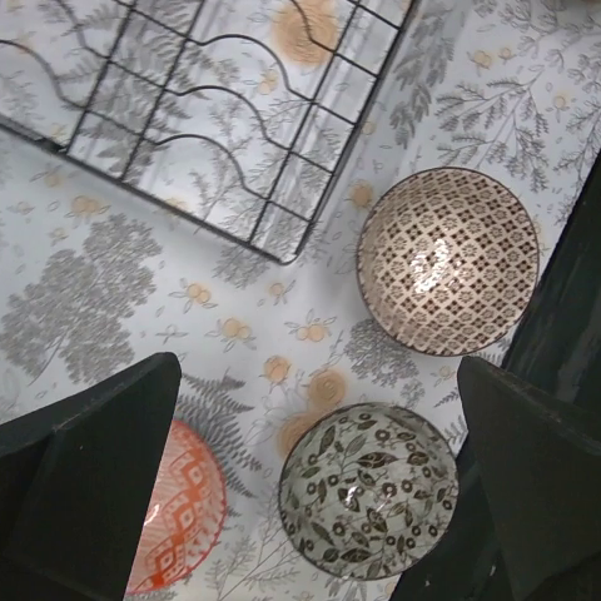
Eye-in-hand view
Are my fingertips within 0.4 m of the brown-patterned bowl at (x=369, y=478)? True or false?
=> true
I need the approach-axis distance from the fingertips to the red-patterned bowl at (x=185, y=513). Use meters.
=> about 0.022 m
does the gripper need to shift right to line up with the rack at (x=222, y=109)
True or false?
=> false
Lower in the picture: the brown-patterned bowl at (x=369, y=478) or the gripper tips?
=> the brown-patterned bowl at (x=369, y=478)
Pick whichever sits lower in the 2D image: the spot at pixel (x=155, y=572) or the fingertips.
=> the spot at pixel (x=155, y=572)
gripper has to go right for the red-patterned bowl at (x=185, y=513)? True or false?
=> false
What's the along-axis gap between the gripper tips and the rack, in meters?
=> about 0.238 m
